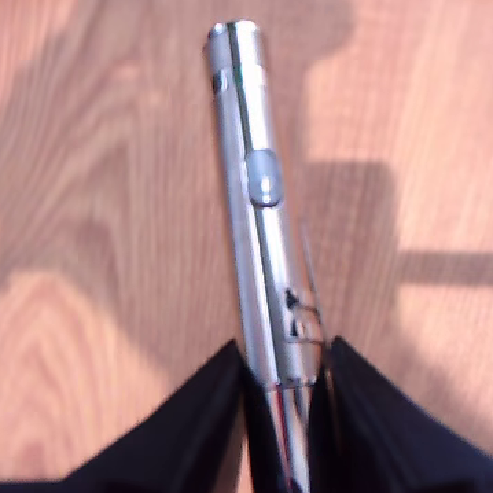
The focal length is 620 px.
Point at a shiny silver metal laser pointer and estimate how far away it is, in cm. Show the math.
Location: (276, 290)
Edges: (237, 268), (306, 259)
Size in pixels = √((306 - 237)² + (268 - 259)²) = 70 px
True size ≈ 1.4 cm
Depth = focal length · true size / size in pixels = 620 · 1.4 / 70 = 12.4 cm
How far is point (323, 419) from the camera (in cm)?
10.8
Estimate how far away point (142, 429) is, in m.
0.09
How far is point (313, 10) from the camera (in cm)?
21.2
